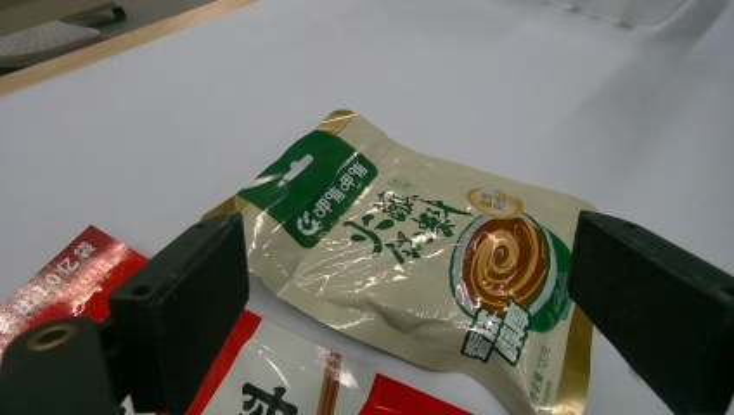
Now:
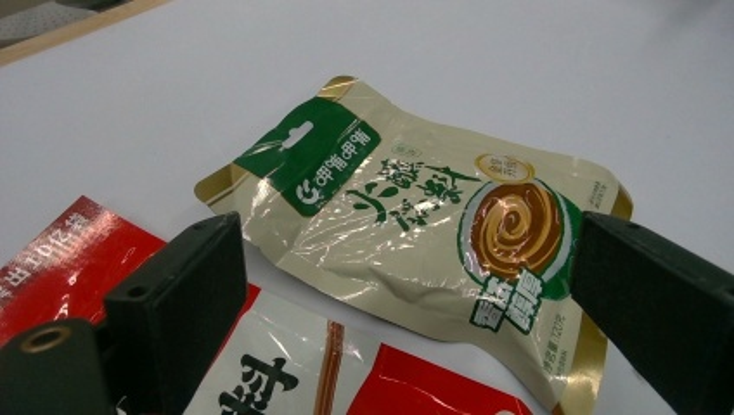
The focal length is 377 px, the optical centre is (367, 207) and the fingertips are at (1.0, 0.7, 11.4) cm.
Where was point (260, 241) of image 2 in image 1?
[262, 271]
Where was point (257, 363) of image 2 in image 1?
[258, 392]
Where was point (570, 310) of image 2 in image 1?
[555, 342]
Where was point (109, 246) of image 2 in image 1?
[116, 273]
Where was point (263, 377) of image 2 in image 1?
[264, 406]
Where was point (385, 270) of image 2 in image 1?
[380, 301]
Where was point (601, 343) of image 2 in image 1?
[584, 374]
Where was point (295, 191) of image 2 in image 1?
[296, 223]
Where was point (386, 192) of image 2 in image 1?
[382, 225]
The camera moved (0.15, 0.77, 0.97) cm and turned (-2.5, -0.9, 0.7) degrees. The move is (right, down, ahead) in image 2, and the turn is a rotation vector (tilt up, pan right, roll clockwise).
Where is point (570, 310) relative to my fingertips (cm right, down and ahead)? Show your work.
Match in image 1: (555, 342)
Lens distortion: small
Without the rotation = (555, 342) rotated by (2.5, 0.9, -0.7) degrees = (561, 322)
Shift in y = 322 − 310 = 12 px
Pixels from centre = 322 − 207 = 115 px
Depth = (focal length × move down − pixels from centre × move ahead) ÷ shift = (377 × 0.77 − 115 × 0.97) ÷ 12 = (290.29 − 111.55) ÷ 12 = 178.74 ÷ 12 = 14.9 cm
Right of the camera = (x − centre x) × depth ÷ focal length = (570 − 367) × 14.9 ÷ 377 = 8.0 cm
Down from the camera = (y − centre y) × depth ÷ focal length = (310 − 207) × 14.9 ÷ 377 = 4.1 cm
From the fingertips = (right, down, depth) − fingertips = (8.0, 4.1, 14.9) − (1.0, 0.7, 11.4) = (7.0, 3.4, 3.5) cm
Between the fingers? no
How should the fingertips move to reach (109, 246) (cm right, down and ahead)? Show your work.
Match in image 1: (116, 273)
Lens distortion: small
Without the rotation = (116, 273) rotated by (2.5, 0.9, -0.7) degrees = (127, 259)
Shift in x = 127 − 109 = 18 px
Pixels from centre = 127 − 367 = -240 px
Depth = (focal length × move right − pixels from centre × move ahead) ÷ shift = (377 × 0.15 − (-240) × 0.97) ÷ 18 = (56.55 − (-232.8)) ÷ 18 = 289.35 ÷ 18 = 16.1 cm
Right of the camera = (x − centre x) × depth ÷ focal length = (109 − 367) × 16.1 ÷ 377 = -11.0 cm
Down from the camera = (y − centre y) × depth ÷ focal length = (246 − 207) × 16.1 ÷ 377 = 1.7 cm
From the fingertips = (right, down, depth) − fingertips = (-11.0, 1.7, 16.1) − (1.0, 0.7, 11.4) = (-12.0, 1.0, 4.7) cm
Between the fingers? no
